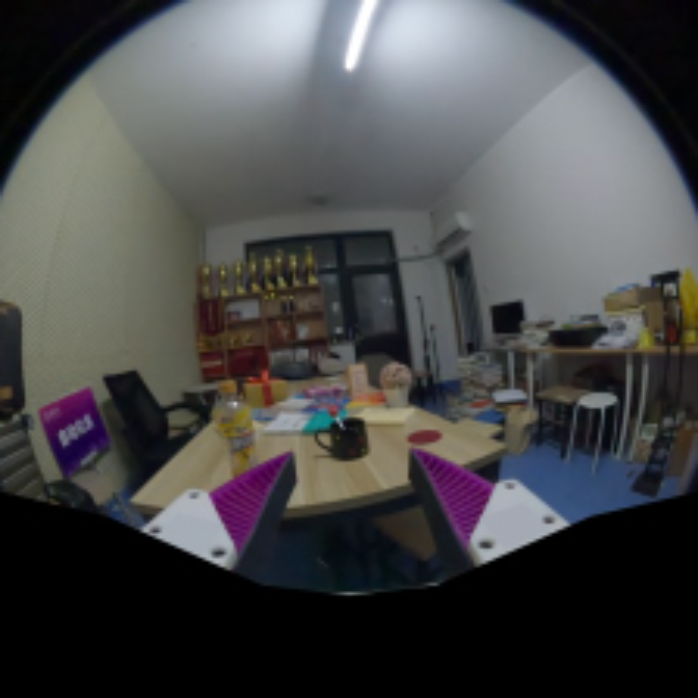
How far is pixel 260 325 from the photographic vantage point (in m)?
3.61

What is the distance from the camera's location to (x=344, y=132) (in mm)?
2069

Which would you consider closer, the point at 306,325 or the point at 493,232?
the point at 493,232

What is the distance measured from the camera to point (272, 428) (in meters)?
0.83

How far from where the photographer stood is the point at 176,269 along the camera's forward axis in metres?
2.67

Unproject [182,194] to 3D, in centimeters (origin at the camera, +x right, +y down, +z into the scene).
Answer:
(-201.4, -184.6, 241.4)

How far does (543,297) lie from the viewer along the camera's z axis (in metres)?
2.11

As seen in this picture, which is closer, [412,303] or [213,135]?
[213,135]

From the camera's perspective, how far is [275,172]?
2.60 metres

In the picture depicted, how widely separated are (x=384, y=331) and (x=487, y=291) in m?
1.66

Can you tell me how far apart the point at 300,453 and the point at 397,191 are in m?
3.85

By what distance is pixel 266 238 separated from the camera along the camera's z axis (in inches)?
148.19

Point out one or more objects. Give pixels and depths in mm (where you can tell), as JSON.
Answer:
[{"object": "cluttered wooden table", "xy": [297, 478]}, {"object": "black mug", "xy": [344, 437], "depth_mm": 576}]

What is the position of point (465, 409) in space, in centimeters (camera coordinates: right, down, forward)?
(102.7, 54.5, 221.5)

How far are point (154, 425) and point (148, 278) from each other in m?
1.47

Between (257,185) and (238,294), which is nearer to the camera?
(257,185)

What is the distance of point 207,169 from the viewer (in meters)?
2.15

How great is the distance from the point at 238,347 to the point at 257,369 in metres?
0.40
